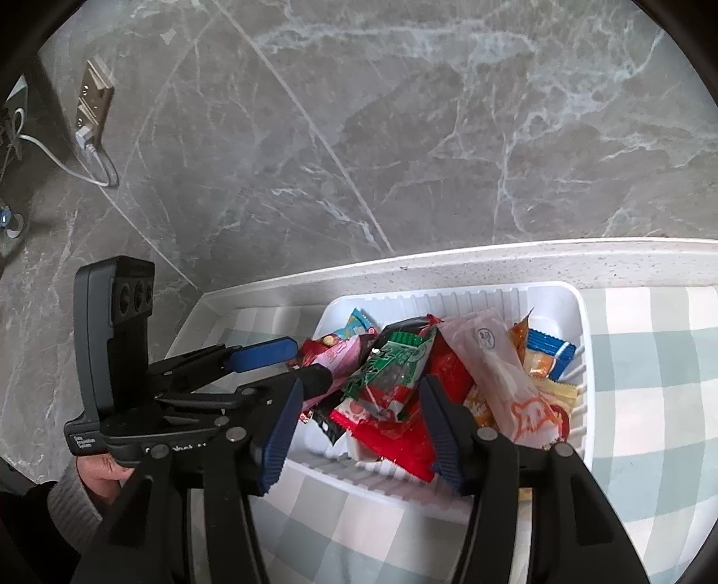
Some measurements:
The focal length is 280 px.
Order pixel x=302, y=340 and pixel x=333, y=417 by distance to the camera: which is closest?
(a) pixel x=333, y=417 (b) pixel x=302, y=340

a

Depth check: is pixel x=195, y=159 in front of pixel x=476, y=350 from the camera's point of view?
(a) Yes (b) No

b

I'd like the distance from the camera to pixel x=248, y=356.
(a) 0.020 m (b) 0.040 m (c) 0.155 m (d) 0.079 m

c

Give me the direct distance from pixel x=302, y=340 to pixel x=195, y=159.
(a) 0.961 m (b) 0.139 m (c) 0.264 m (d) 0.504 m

c

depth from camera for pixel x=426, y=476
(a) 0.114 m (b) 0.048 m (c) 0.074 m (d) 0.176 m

d

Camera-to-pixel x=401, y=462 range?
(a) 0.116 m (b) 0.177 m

b

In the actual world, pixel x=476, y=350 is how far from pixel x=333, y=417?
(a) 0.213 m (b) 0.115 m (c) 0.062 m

b

